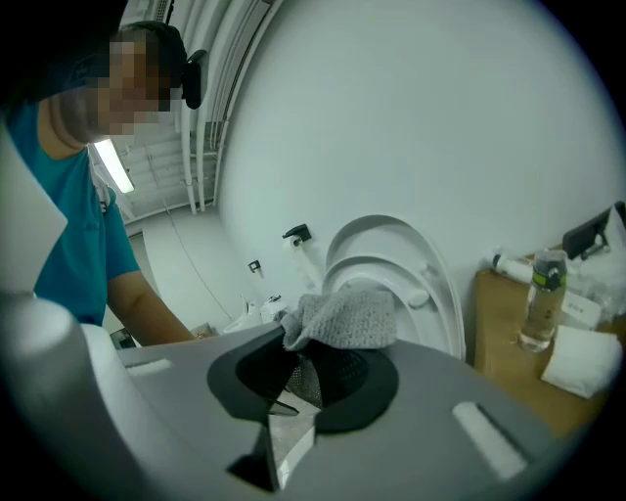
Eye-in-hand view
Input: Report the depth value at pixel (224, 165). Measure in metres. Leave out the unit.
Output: 1.684
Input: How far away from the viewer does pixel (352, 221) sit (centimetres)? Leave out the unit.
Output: 39.4
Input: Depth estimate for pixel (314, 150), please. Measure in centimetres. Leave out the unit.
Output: 66.7
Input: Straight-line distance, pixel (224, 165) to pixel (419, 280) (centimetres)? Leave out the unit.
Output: 228.7
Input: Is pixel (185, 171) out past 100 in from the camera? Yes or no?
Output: no
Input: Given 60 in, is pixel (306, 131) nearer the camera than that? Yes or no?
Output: yes
